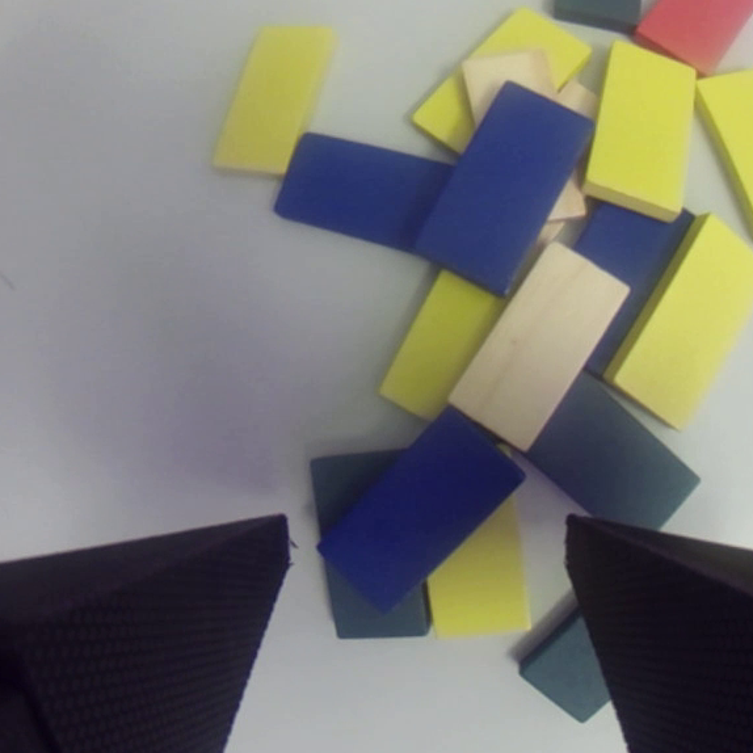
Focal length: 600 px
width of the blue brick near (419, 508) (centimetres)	2
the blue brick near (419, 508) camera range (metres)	0.12
